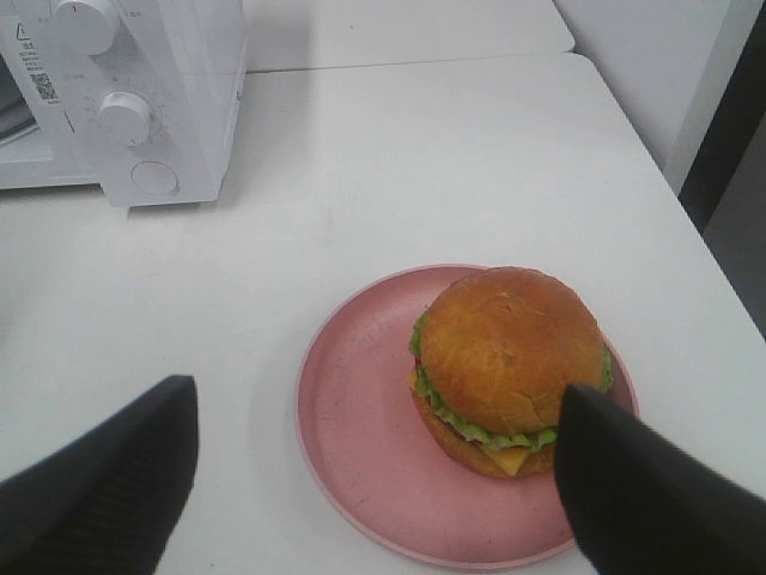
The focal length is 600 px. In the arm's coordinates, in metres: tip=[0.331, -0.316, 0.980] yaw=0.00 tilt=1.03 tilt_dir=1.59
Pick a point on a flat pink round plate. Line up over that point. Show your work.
Flat pink round plate: at (359, 419)
Going straight down, the gripper lands: below the picture
Error right in the picture ≈ -0.019 m
Error up in the picture ≈ 0.113 m
Picture right, in the arm's axes = (cos(yaw), sin(yaw)) = (cos(0.00), sin(0.00)) = (1.000, 0.000)
Picture up, in the arm's axes = (-sin(yaw), cos(yaw)) = (0.000, 1.000)
Move = error right × picture right + error up × picture up = -0.019 × (1.000, 0.000) + 0.113 × (0.000, 1.000) = (-0.019, 0.113) m
Target = tip + move = (0.331, -0.316) + (-0.019, 0.113) = (0.312, -0.203) m
Length of the move = √((-0.019)² + 0.113²) = 0.115 m
Lined up before the move (within 0.02 m)? 0.115 ≥ 0.02, so no
